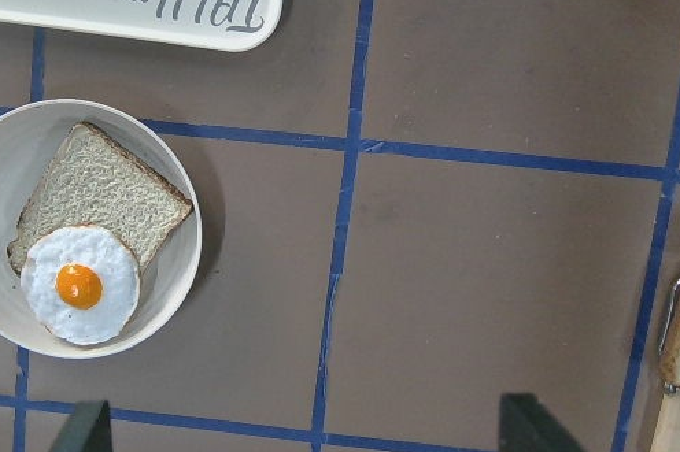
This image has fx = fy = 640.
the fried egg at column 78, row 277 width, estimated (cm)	9.2
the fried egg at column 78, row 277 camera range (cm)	47.6
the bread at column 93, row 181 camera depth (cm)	47.9
